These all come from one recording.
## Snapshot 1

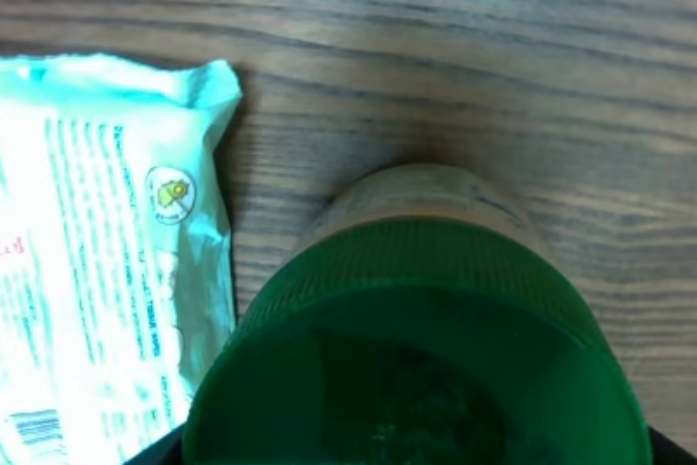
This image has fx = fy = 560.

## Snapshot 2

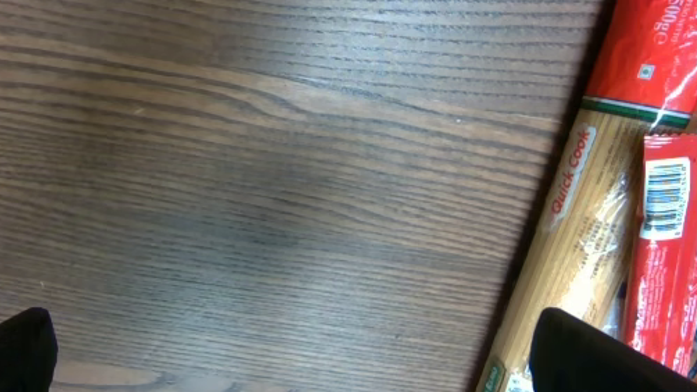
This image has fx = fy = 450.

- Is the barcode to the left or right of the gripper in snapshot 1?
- Left
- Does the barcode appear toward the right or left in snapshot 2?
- Right
